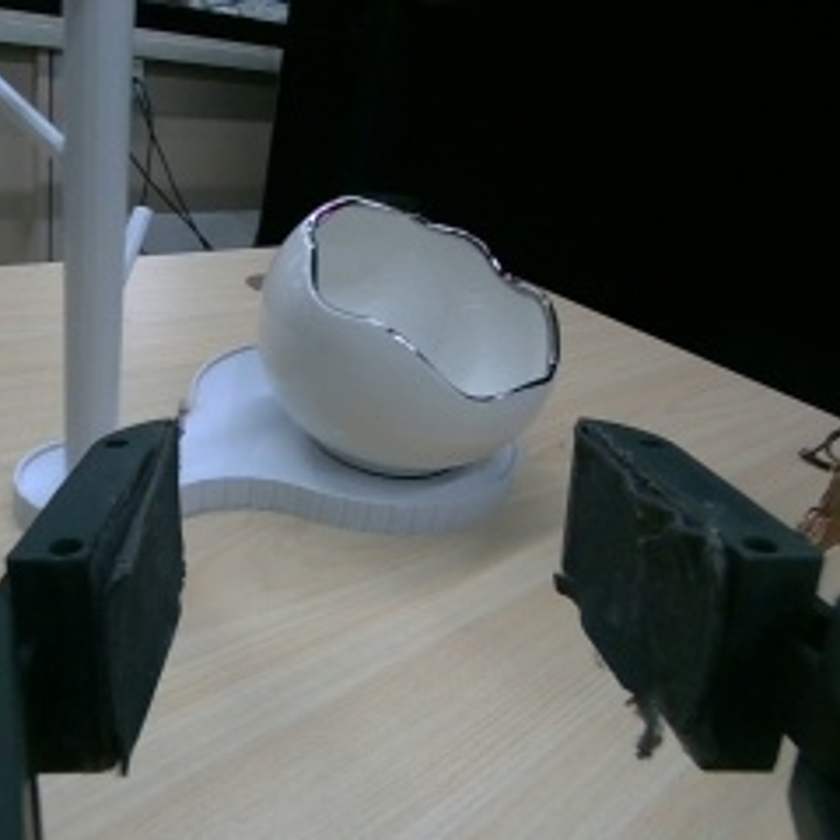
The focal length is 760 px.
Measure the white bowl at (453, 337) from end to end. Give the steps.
True span ~ 12.5 cm
Opposite edges: (266, 277), (535, 412)
Span in pixels = sqrt((535 - 266)**2 + (412 - 277)**2) = 301 px
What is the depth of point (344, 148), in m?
1.439
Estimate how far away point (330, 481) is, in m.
0.326
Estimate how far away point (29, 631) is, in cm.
6.9
